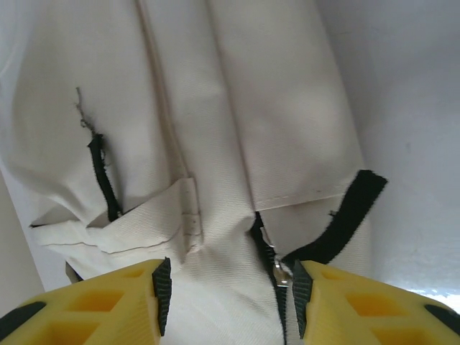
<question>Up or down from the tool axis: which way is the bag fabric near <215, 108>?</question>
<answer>up</answer>
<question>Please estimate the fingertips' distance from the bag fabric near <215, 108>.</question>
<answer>7.5 cm</answer>
